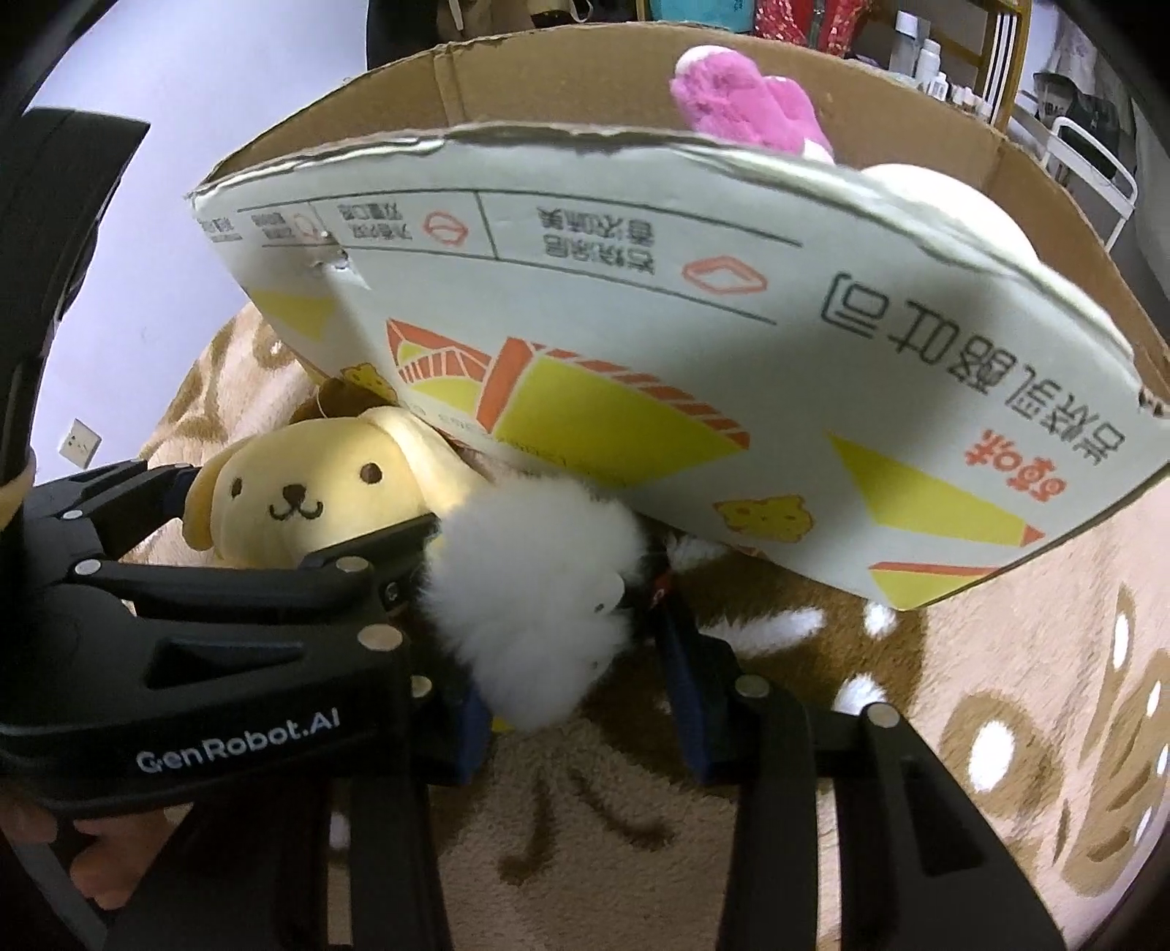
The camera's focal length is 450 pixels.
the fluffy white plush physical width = 1.8 inches
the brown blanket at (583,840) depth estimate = 4.1 inches
